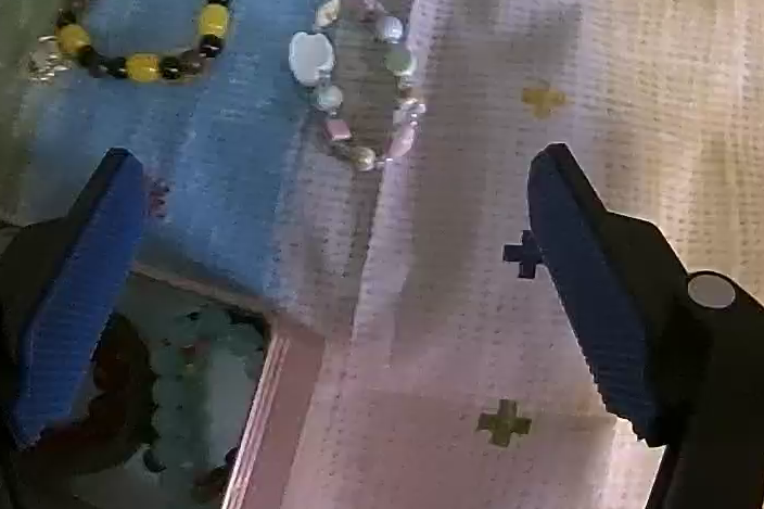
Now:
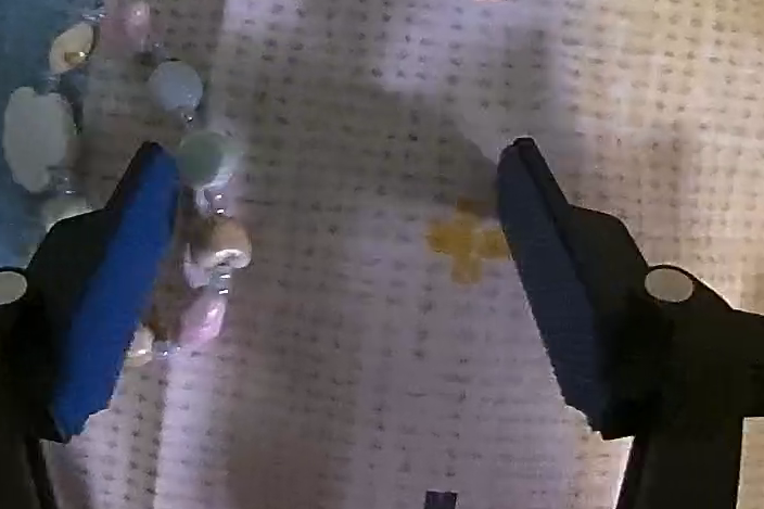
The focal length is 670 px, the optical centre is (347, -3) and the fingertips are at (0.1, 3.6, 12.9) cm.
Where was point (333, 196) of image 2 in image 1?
[471, 81]
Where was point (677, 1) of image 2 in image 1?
out of view
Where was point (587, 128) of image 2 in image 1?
[601, 50]
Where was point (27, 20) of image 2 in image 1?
[294, 2]
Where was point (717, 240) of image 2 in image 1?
[684, 118]
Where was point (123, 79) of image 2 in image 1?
[356, 29]
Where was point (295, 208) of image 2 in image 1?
[451, 88]
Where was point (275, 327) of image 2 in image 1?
[441, 148]
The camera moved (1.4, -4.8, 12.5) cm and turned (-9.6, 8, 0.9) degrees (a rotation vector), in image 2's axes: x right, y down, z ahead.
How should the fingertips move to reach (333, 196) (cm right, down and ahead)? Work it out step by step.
Same point in image 1: (471, 81)
Lens distortion: small
With the camera's turn undone = (471, 81) rotated by (9.6, -8, -0.9) degrees = (376, -34)
Parallax in y = -34 - 196 = -230 px
Pixels from centre = -34 - (-3) = -31 px
Depth = (focal length * move down - pixels from centre * move ahead) / parallax = (670 * (-4.8) - (-31) * 12.5) / (-230) = (-3216 - (-387.5)) / (-230) = -2828.5 / (-230) = 12.3 cm
Right of the camera: about -0.3 cm
Down from the camera: about 3.8 cm
From the fingertips = (right, down, depth) - fingertips = (-0.3, 3.8, 12.3) - (0.1, 3.6, 12.9) = (-0.4, 0.2, -0.6) cm
Between the fingers? yes
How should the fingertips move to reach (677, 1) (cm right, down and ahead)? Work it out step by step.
Same point in image 1: out of view, so can't triangulate
Depth: about 13.2 cm
Right of the camera: about 7.1 cm
Down from the camera: about 0.1 cm
From the fingertips = (right, down, depth) - fingertips = (7.1, 0.1, 13.2) - (0.1, 3.6, 12.9) = (7.0, -3.5, 0.3) cm
Between the fingers? no
